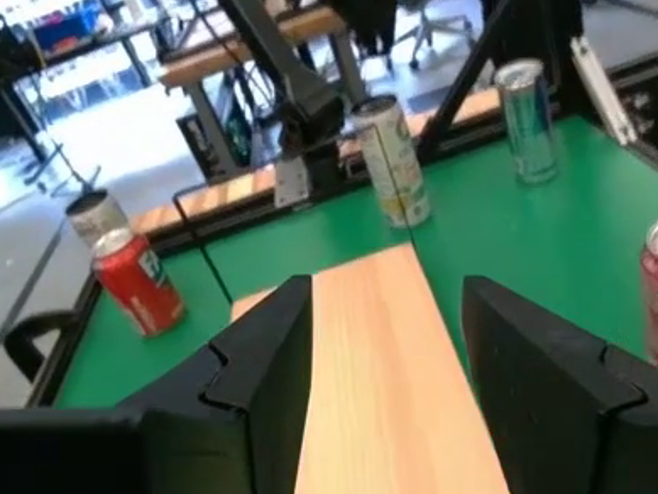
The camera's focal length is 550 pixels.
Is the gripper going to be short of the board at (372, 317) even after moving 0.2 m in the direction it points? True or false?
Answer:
true
